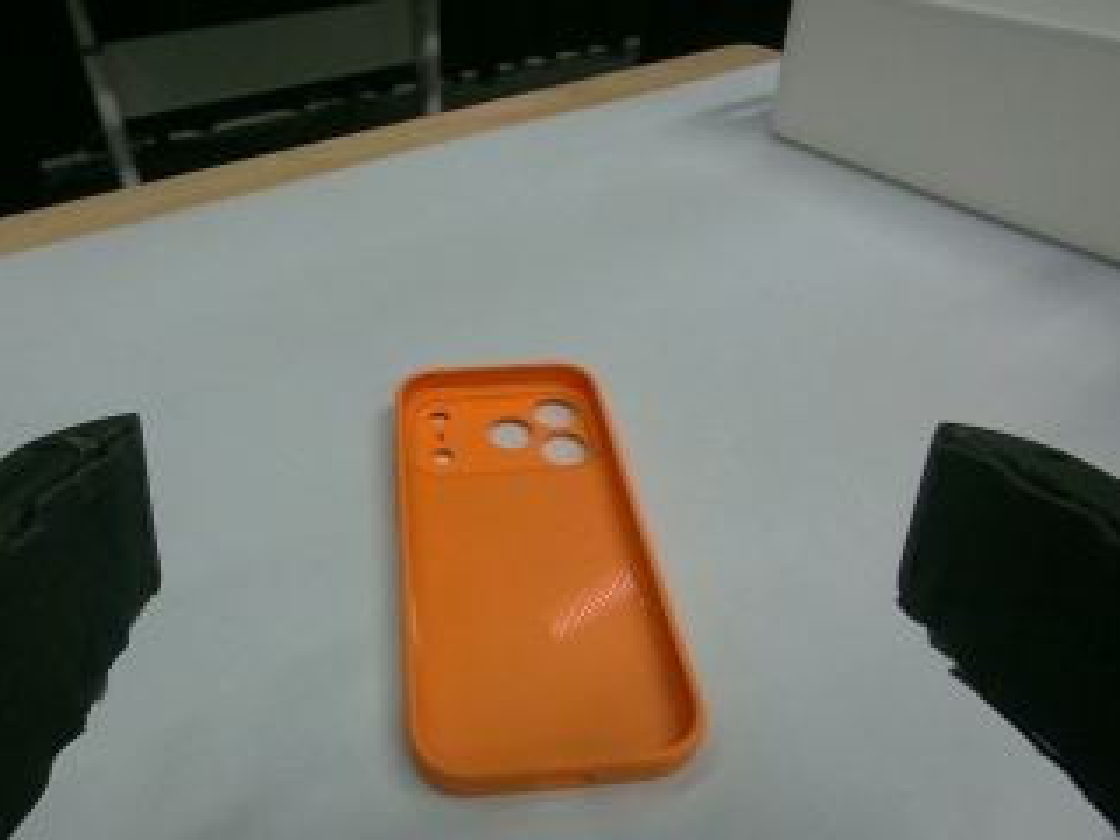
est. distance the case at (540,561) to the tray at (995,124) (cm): 34.6
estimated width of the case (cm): 7.7
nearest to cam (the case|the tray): case
